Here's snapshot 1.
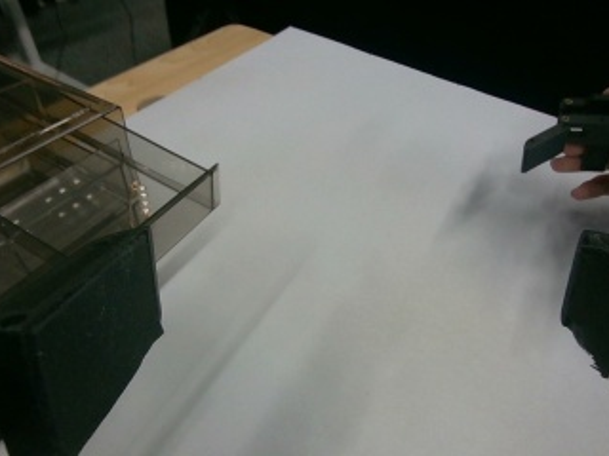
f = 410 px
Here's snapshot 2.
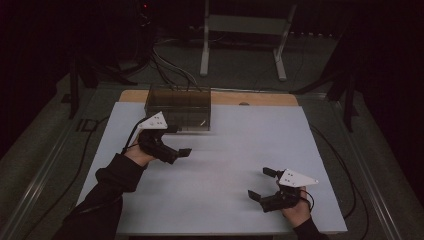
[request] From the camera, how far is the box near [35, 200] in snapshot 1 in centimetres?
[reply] about 21.0 centimetres
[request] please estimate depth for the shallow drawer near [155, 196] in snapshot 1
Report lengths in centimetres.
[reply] about 24.1 centimetres
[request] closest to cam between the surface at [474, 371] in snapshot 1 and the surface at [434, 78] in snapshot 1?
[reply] the surface at [474, 371] in snapshot 1
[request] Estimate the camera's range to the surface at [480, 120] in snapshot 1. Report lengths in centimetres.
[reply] about 47.1 centimetres
